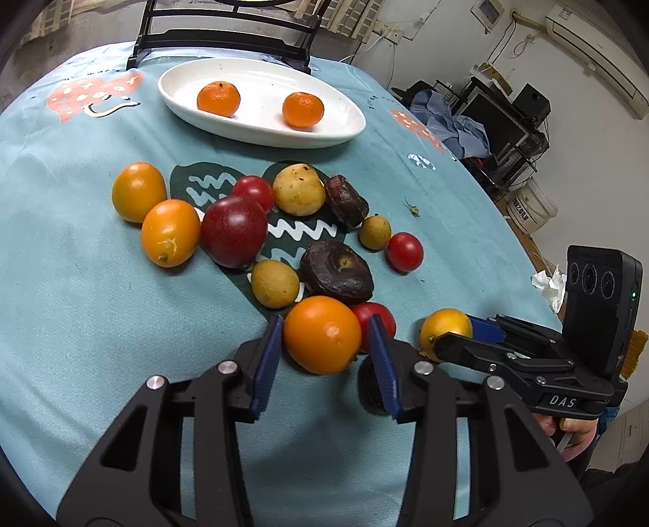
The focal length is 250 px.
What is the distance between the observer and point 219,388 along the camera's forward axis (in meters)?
0.064

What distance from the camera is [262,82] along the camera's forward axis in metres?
0.304

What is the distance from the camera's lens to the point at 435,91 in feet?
3.364

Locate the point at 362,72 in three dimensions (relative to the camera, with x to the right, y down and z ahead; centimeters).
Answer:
(11.8, -56.9, 60.9)

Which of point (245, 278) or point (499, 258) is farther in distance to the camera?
point (499, 258)

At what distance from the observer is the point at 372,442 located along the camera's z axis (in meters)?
0.111

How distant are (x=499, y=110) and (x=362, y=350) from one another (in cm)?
162.2

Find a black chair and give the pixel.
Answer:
(227, 36)

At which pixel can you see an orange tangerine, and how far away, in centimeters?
(322, 334), 10.3 centimeters

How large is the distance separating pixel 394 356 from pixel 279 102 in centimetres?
32.0

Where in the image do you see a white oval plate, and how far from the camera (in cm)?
(345, 121), 29.3 cm

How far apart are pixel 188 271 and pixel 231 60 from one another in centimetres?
34.5

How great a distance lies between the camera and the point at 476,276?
239mm

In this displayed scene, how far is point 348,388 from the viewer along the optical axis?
4.98 inches

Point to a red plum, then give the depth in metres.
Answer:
(234, 231), 0.120 metres

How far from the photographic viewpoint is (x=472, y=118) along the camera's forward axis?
1.163 meters

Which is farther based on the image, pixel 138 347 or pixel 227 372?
pixel 138 347

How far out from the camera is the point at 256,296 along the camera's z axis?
12.9cm

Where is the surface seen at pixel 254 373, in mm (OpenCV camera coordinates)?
(-23, 39, 74)

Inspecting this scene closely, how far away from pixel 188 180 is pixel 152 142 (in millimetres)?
67

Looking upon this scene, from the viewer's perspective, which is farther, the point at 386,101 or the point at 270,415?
the point at 386,101
